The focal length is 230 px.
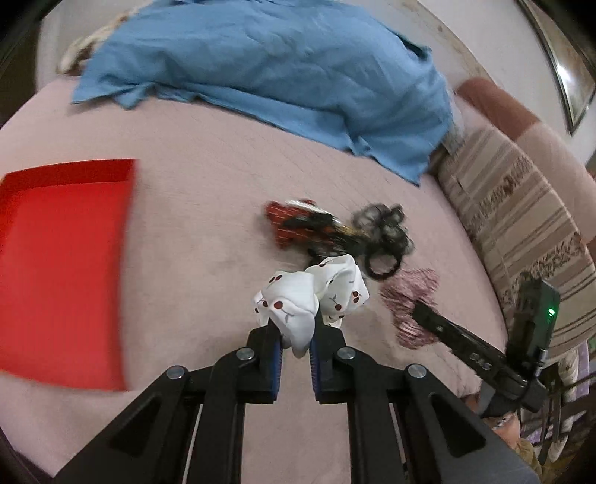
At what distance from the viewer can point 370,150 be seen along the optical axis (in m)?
0.532

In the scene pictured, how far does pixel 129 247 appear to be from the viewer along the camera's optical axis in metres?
0.183

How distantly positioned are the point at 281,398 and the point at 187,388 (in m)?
0.138

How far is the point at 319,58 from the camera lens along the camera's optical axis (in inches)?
14.35

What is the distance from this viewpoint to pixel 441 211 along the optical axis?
22.15 inches

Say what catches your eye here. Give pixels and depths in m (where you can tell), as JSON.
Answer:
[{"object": "white cherry-print scrunchie", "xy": [309, 298], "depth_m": 0.101}, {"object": "cloth", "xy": [268, 63], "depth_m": 0.359}, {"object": "tray", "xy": [63, 260]}, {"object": "bedspread", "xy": [193, 231], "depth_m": 0.227}]

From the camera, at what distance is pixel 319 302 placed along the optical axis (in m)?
0.121

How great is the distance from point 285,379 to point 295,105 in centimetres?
52.1

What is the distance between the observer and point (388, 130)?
1.766ft

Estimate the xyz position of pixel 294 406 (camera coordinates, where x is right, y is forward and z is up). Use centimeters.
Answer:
(-0.2, 16.7, -13.8)

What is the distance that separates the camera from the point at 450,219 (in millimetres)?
569

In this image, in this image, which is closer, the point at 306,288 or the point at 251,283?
the point at 306,288

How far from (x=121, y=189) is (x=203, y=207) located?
0.109m

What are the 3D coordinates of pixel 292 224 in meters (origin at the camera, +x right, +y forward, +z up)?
(-0.005, 0.243, 0.027)

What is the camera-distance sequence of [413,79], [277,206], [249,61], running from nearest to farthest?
[277,206]
[249,61]
[413,79]

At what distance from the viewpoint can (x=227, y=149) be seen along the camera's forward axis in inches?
12.84

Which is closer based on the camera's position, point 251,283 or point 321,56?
point 251,283

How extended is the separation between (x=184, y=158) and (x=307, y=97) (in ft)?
1.057
